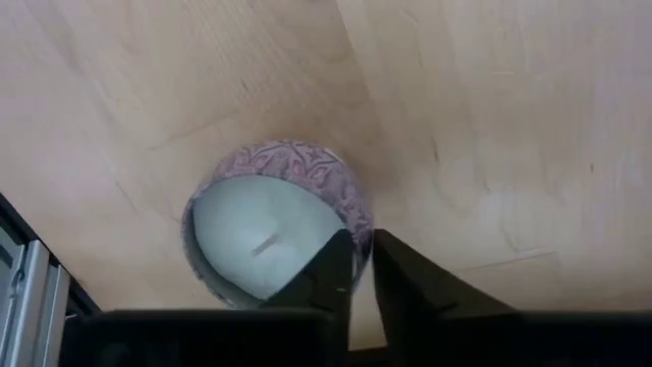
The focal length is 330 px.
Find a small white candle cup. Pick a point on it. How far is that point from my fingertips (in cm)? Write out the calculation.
Where the fingertips would meet: pixel (359, 241), depth ≈ 10.9 cm
Small white candle cup: pixel (279, 197), depth ≈ 10.9 cm
Ahead = object depth - fingertip depth = 10.9 - 10.9 = 0.0 cm
Right of the fingertips ≈ -2.6 cm
Down from the fingertips ≈ -1.5 cm
Distance = √(ahead² + right² + down²) = √(0.0² + (-2.6)² + (-1.5)²) = 3.0 cm
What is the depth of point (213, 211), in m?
0.11
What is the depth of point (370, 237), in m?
0.10
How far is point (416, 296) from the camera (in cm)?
6.6
